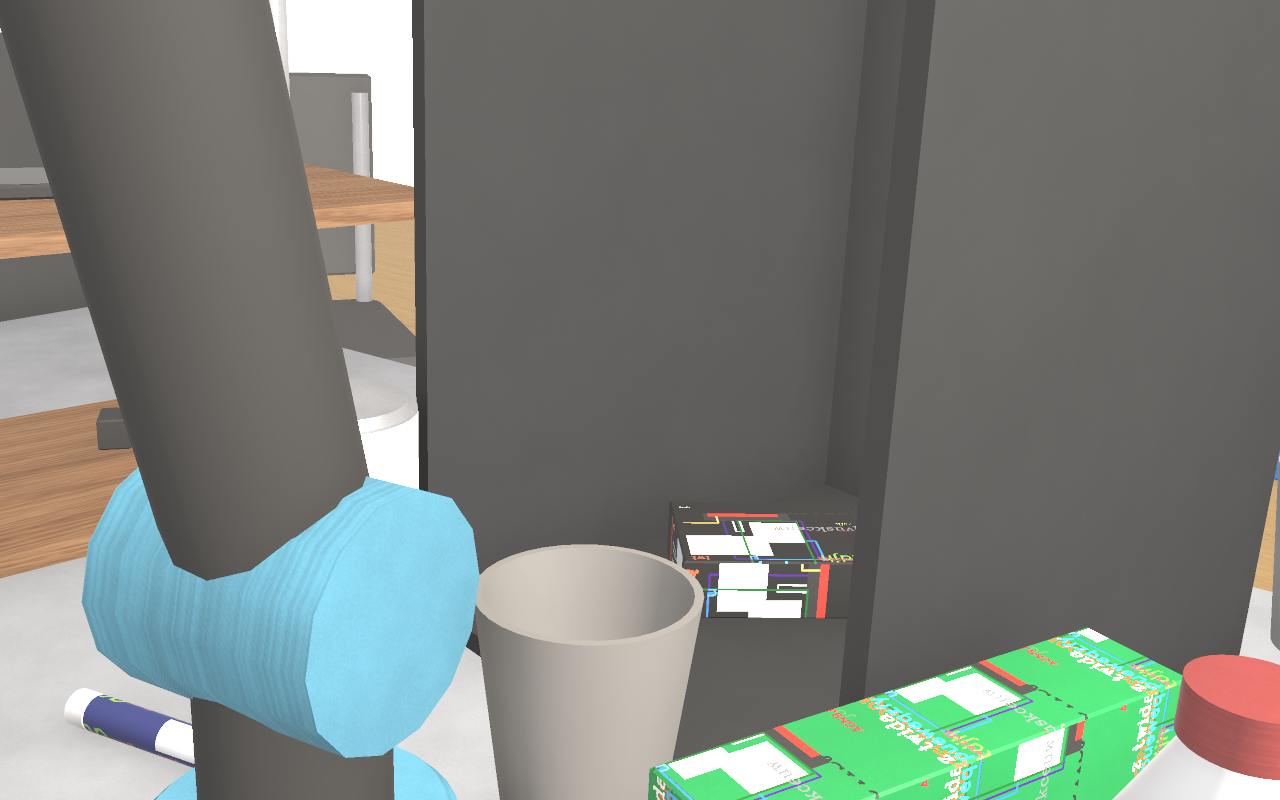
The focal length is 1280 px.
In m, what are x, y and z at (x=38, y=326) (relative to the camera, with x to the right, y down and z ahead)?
(-0.506, -0.062, 1.076)

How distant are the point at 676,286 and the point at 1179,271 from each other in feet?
0.840

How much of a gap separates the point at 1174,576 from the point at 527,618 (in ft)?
0.865

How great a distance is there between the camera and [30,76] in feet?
0.902

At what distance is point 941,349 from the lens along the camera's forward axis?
37.0 cm

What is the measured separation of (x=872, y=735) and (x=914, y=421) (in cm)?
8.9

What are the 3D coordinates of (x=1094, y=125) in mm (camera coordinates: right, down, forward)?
(140, -84, 393)

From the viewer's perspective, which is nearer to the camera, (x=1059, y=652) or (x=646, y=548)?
(x=1059, y=652)

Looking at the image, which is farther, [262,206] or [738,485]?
[738,485]

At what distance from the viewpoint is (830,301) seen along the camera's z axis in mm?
722

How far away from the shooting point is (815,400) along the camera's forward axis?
28.95 inches

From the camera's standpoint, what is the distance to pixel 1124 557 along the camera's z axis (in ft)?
1.577

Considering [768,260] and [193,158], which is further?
[768,260]

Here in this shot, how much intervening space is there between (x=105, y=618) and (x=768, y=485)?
17.09 inches

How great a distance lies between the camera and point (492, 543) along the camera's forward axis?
60.5 cm

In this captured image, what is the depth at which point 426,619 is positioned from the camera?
14.28 inches

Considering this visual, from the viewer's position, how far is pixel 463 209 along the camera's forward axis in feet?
1.799
